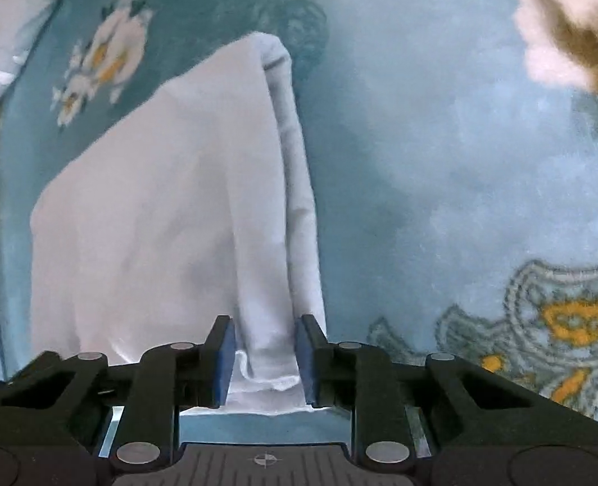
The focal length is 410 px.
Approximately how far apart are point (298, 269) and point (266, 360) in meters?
0.04

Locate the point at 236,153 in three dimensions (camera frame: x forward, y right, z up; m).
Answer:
(0.153, -0.023, 0.033)

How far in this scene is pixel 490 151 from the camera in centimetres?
13.1

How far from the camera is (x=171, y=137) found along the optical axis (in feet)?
0.58

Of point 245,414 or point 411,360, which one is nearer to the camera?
point 411,360

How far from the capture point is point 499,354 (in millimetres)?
128

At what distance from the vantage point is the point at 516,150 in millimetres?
126

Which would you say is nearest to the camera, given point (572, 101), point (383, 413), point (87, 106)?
point (383, 413)

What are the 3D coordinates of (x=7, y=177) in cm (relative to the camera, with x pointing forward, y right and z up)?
(46.0, -39.1, 8.7)

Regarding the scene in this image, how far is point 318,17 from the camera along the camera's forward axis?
177 millimetres

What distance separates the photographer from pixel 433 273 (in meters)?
0.14

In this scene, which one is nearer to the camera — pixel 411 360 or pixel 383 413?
pixel 383 413

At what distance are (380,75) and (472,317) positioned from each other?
3.90 inches

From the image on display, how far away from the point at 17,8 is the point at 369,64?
470 mm

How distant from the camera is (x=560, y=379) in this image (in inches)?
4.53

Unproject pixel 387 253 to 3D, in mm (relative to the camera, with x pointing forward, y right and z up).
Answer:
(155, 33, -4)

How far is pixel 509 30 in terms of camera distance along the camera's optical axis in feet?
0.41

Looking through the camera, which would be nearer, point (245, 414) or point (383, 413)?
point (383, 413)

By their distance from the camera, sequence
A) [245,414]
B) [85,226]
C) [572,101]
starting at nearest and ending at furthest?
[572,101] → [245,414] → [85,226]

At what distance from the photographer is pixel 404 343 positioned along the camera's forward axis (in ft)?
0.49

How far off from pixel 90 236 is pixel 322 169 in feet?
0.41

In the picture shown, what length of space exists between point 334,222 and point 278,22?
11.0 cm

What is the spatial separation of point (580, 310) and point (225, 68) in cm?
15.9
